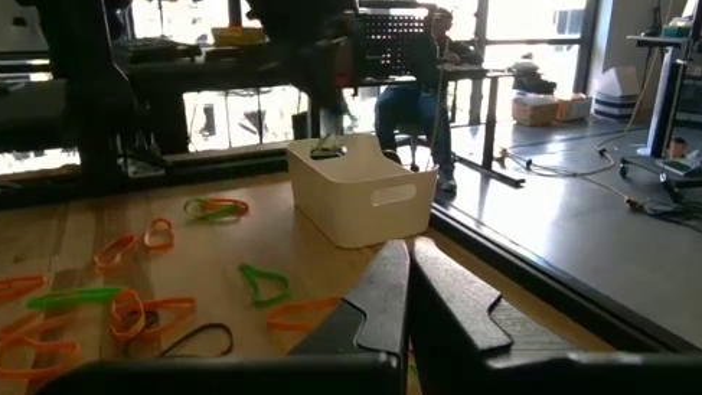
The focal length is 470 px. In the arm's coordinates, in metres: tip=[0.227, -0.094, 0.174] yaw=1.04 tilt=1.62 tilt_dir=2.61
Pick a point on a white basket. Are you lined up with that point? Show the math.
White basket: pixel (363, 199)
Spot straight below the gripper: below the picture
Error right in the picture ≈ -0.014 m
Error up in the picture ≈ 0.373 m
Picture right, in the arm's axes = (cos(yaw), sin(yaw)) = (cos(1.04), sin(1.04)) = (0.506, 0.862)
Picture up, in the arm's axes = (-sin(yaw), cos(yaw)) = (-0.862, 0.506)
Move = error right × picture right + error up × picture up = -0.014 × (0.506, 0.862) + 0.373 × (-0.862, 0.506) = (-0.329, 0.177) m
Target = tip + move = (0.227, -0.094) + (-0.329, 0.177) = (-0.102, 0.083) m
Length of the move = √((-0.329)² + 0.177²) = 0.374 m
Lined up (within 0.02 m)? 0.374 ≥ 0.02, so no
